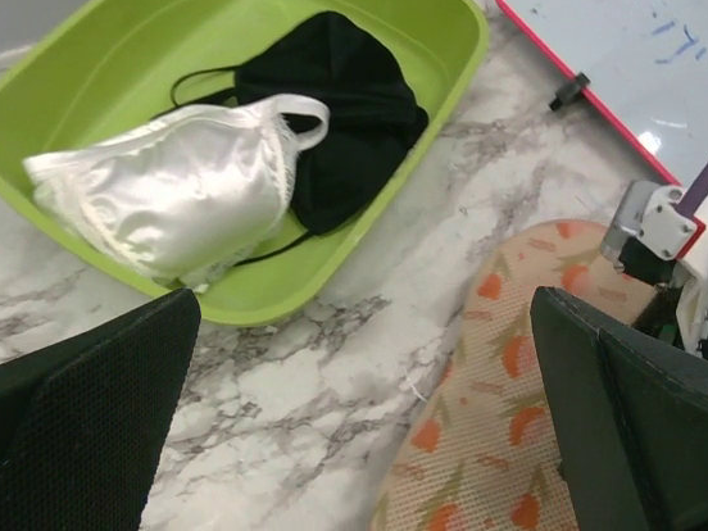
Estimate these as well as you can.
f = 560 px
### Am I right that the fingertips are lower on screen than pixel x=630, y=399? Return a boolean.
False.

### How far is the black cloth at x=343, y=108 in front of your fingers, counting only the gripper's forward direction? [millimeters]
That'd be 260mm.

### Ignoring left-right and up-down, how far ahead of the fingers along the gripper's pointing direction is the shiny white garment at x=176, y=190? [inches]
About 6.6in along the axis.

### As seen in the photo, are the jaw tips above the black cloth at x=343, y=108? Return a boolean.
False.

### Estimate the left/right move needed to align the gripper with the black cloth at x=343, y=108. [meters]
0.027m to the left or so.

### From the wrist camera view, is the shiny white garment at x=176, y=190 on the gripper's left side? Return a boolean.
true

